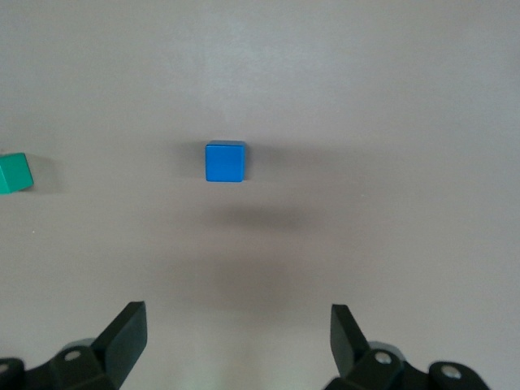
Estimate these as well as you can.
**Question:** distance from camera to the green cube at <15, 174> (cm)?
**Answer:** Approximately 43.3 centimetres.

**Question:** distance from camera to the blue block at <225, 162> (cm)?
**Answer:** Approximately 41.4 centimetres.

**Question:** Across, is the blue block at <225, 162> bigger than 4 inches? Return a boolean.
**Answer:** false

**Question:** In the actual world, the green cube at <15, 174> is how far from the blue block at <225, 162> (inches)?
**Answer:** They're about 11.7 inches apart.

